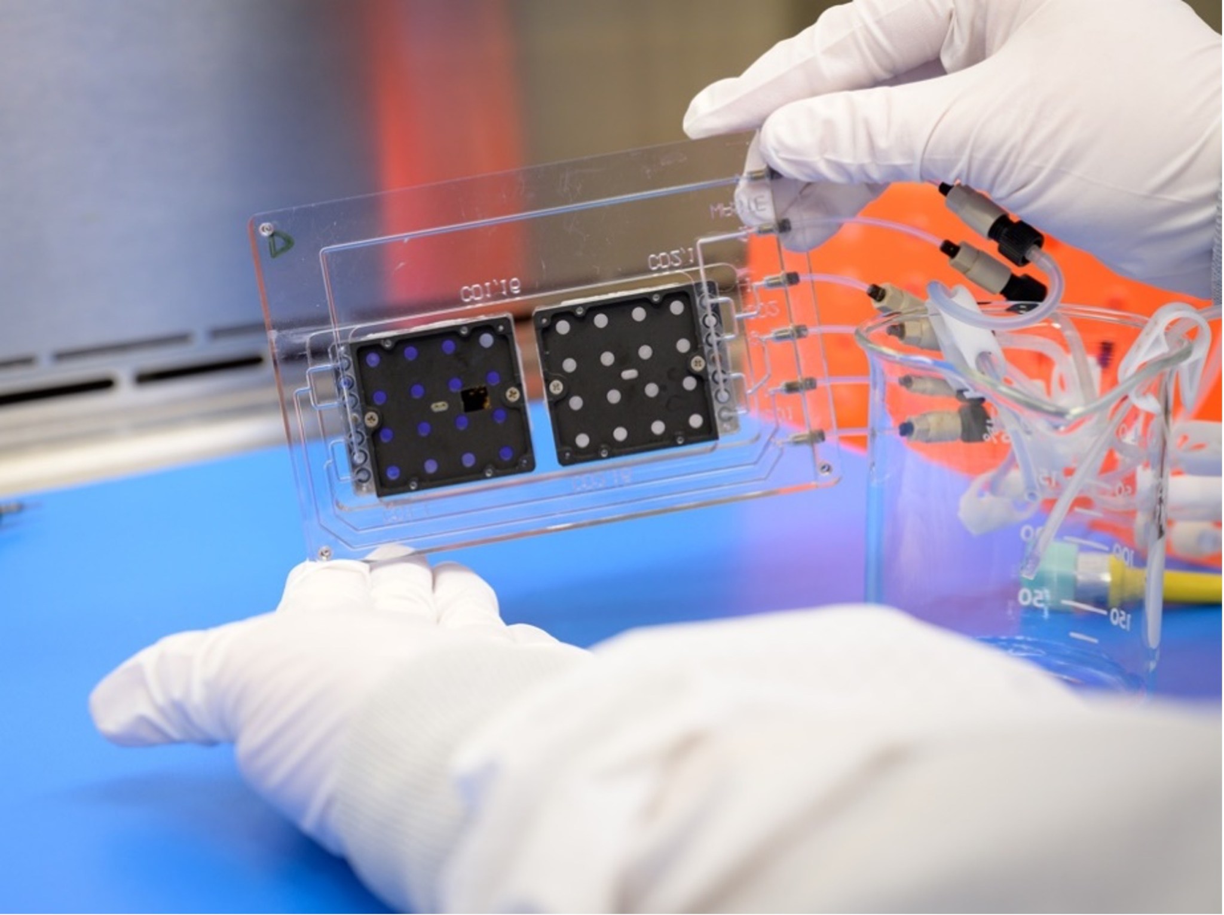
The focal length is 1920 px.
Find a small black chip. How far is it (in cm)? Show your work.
Location: (438, 409)
Opposite edges: (350, 448), (519, 377)
Size in the image = √((519 - 350)² + (448 - 377)²) = 183 px
True size ≈ 4.7 cm
Distance from the camera = focal length · true size / size in the image = 1920 · 4.7 / 183 = 49.3 cm
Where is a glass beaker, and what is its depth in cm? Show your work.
Location: (1022, 486)
Opposite edges: (941, 321), (1110, 688)
Size in the image = √((1110 - 941)² + (688 - 321)²) = 404 px
True size ≈ 9.6 cm
Distance from the camera = focal length · true size / size in the image = 1920 · 9.6 / 404 = 45.6 cm
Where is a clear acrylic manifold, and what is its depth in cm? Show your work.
Location: (545, 352)
Opposite edges: (281, 372), (844, 328)
Size in the image = √((844 - 281)² + (372 - 328)²) = 565 px
True size ≈ 14.4 cm
Distance from the camera = focal length · true size / size in the image = 1920 · 14.4 / 565 = 48.9 cm
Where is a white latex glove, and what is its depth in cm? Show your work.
Location: (302, 673)
Opposite edges: (119, 743), (490, 592)
Size in the image = √((490 - 119)² + (743 - 592)²) = 401 px
True size ≈ 8.6 cm
Distance from the camera = focal length · true size / size in the image = 1920 · 8.6 / 401 = 41.2 cm
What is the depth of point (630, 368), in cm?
49.3
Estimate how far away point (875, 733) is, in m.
0.309
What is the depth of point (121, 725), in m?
0.419
